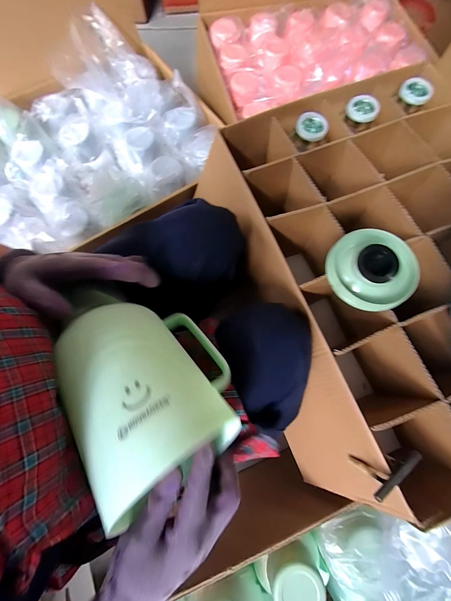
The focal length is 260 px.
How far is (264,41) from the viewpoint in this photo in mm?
785

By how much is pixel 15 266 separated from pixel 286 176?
45.8 centimetres

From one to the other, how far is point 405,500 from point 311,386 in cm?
17.4

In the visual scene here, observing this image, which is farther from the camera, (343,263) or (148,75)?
(148,75)

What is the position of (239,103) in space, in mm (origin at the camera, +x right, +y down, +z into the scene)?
(39, -562, 727)

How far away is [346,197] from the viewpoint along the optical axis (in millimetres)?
442

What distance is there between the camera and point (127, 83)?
2.075 ft

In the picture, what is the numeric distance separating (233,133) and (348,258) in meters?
0.347

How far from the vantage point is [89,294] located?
0.289 metres

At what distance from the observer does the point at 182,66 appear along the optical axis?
3.790 ft

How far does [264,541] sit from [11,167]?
974 millimetres

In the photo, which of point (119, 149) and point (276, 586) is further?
point (119, 149)

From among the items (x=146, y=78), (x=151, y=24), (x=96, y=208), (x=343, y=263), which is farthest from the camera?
(x=151, y=24)

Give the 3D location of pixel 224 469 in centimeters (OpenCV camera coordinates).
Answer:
(-0.1, 17.8, 26.9)

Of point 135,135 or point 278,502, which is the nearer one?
point 278,502

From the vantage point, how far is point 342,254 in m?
0.400

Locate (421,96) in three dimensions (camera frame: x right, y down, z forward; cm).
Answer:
(39.0, -40.7, 50.9)

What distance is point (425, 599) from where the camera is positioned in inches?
15.00

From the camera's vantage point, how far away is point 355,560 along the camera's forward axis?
0.399 m

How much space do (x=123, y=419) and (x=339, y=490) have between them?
0.411 m

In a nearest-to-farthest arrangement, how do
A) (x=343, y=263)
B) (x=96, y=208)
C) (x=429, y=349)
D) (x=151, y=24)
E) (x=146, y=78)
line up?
(x=343, y=263), (x=429, y=349), (x=96, y=208), (x=146, y=78), (x=151, y=24)

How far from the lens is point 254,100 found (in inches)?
27.76

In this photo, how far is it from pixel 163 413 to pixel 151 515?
101mm
